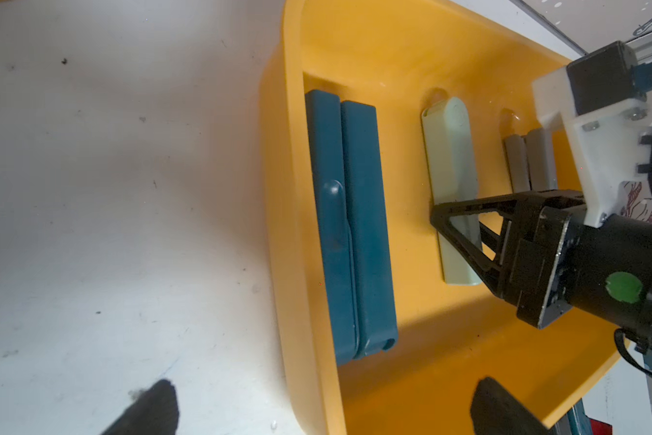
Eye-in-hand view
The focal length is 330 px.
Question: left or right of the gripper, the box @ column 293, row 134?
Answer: Left.

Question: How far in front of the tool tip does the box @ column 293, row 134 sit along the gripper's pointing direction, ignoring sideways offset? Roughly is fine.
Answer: About 6 cm.

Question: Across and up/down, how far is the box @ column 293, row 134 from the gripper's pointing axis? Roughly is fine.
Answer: 1 cm left, then 5 cm up.

